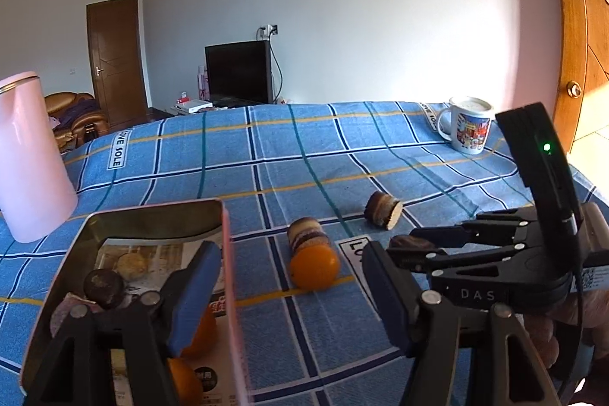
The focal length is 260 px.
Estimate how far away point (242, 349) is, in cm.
14.8
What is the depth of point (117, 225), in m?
0.228
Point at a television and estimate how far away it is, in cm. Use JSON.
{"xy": [238, 68], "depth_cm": 173.3}
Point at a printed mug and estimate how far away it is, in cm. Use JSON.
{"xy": [471, 113], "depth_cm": 38.8}
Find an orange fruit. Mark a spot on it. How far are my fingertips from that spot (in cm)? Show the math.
Where the fingertips would meet: pixel (289, 246), depth ~ 13.1 cm
Orange fruit: pixel (315, 265), depth ~ 19.0 cm
Ahead = object depth - fingertip depth = 19.0 - 13.1 = 5.9 cm
Right of the fingertips ~ 1.9 cm
Down from the fingertips ~ 3.1 cm
Distance = sqrt(ahead**2 + right**2 + down**2) = sqrt(5.9**2 + 1.9**2 + 3.1**2) = 6.9 cm
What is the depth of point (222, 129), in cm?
42.5
